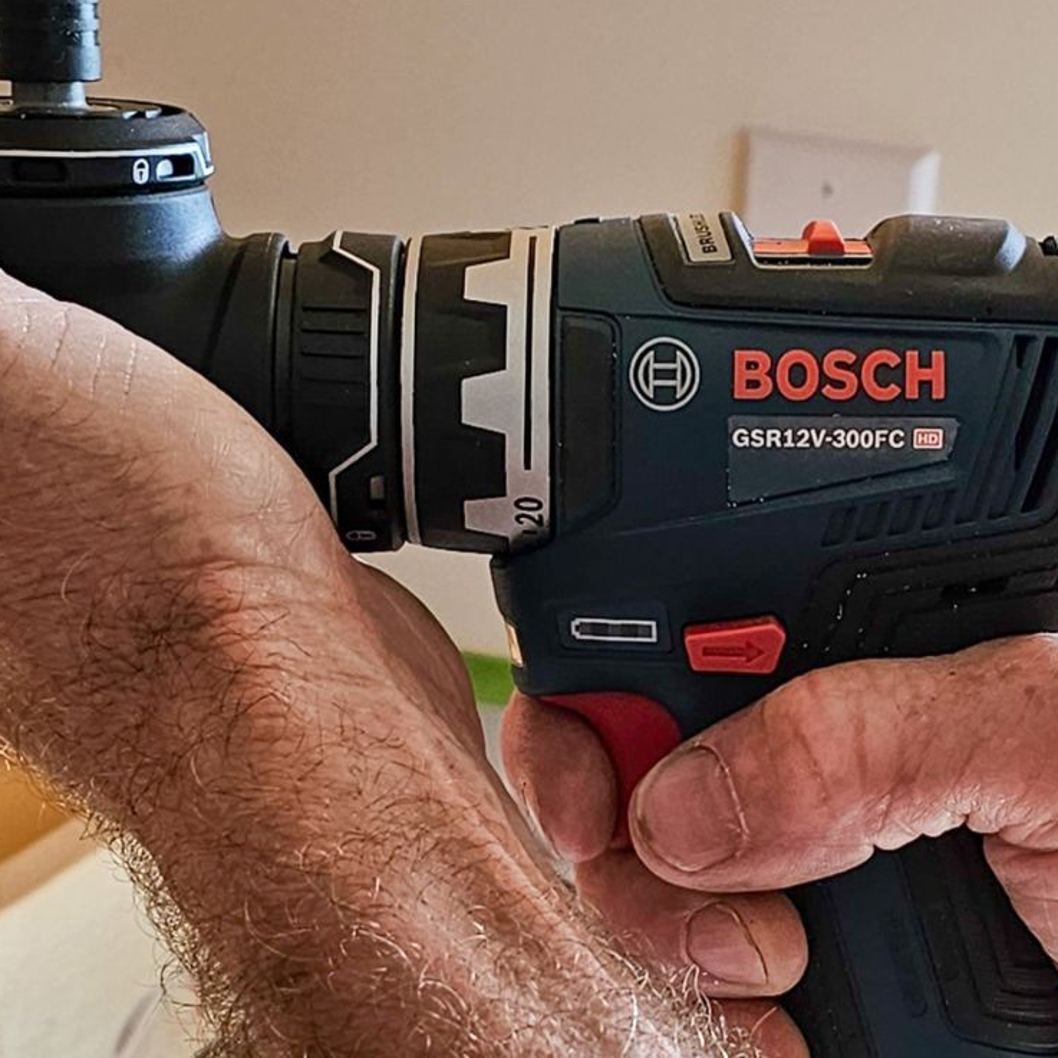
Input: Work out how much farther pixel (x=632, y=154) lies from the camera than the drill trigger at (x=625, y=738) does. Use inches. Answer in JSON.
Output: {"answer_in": 11.5}
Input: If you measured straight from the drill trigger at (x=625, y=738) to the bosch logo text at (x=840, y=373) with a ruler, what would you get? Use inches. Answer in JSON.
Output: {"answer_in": 3.6}
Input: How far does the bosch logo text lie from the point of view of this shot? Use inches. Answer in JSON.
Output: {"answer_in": 21.7}
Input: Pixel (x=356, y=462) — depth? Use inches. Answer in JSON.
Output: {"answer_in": 21.5}
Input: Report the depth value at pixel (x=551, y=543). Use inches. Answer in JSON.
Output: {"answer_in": 22.1}
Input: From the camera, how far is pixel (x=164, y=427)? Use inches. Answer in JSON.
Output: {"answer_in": 20.2}
